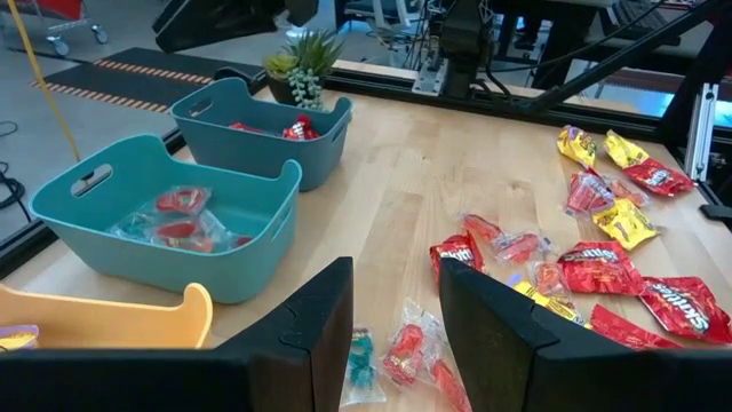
Question: If the gripper closed right now aiming at the red packet seen at (679, 301), on which side of the gripper, from the camera's view, would the red packet seen at (679, 301) be left behind, left or right?
Answer: right

Question: Does a rightward nudge carry the red packet seen at (679, 301) toward the centre or away from the centre of the image?
Answer: away from the centre

